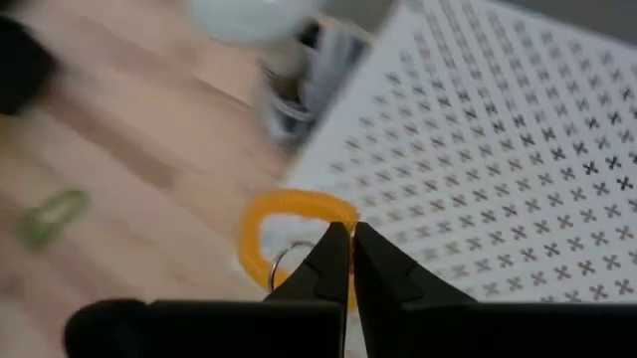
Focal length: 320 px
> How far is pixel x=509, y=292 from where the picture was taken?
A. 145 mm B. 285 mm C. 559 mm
A
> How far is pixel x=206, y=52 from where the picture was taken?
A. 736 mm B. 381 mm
B
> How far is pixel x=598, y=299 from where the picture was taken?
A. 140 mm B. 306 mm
A
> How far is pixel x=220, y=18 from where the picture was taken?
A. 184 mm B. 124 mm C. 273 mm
A
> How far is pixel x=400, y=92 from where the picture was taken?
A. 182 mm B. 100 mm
A
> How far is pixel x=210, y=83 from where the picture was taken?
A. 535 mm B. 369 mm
B
